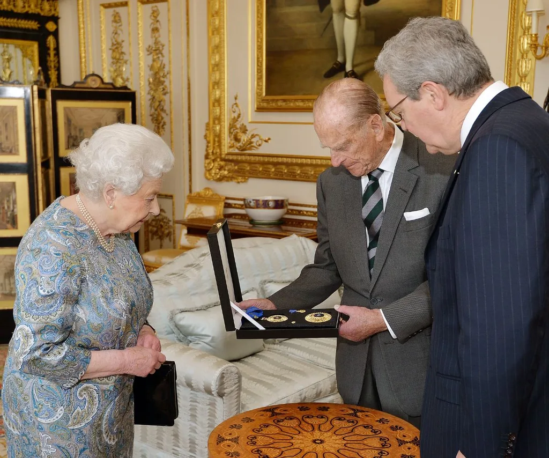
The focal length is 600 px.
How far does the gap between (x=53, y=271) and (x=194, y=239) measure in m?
3.99

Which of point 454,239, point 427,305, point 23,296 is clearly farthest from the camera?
point 427,305

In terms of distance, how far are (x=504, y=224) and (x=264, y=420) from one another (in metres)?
1.18

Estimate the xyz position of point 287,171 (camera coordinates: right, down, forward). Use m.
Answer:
(0.12, -0.52, 5.45)

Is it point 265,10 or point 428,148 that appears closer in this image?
point 428,148

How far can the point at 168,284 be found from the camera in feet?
10.7

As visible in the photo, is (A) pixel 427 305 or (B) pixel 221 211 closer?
(A) pixel 427 305

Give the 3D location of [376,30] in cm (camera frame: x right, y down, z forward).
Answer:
(82, -159, 483)

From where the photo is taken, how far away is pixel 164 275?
336 centimetres

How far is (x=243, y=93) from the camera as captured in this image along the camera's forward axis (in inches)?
223

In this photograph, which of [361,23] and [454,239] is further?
[361,23]

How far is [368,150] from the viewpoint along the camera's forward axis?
1.91 metres

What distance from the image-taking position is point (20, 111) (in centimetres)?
486

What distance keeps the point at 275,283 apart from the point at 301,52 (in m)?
2.43

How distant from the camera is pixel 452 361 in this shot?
129cm

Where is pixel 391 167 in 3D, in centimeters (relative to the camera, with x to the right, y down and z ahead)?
(38, -20, 196)

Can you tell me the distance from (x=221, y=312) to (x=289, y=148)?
8.21ft

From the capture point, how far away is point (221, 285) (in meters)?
1.78

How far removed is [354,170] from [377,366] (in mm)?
642

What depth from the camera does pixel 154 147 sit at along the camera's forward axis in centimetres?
179

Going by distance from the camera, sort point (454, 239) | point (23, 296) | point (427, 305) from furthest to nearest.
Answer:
point (427, 305) → point (23, 296) → point (454, 239)

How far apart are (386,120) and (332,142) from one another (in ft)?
0.65

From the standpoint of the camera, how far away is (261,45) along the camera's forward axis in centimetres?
548
